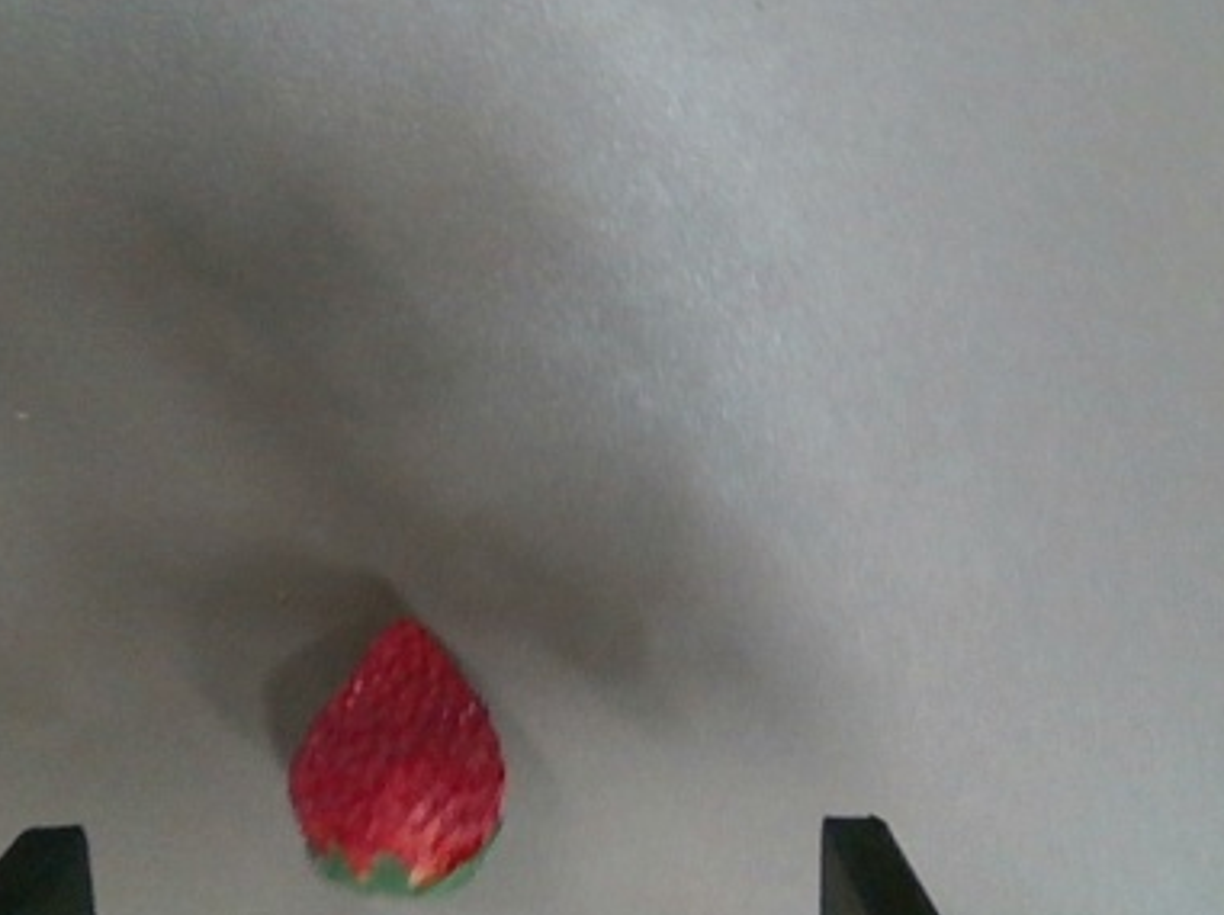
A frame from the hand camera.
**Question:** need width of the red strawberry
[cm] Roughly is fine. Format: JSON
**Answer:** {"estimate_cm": 3}

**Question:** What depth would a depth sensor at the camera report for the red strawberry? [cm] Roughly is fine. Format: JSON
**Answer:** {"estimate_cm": 17}

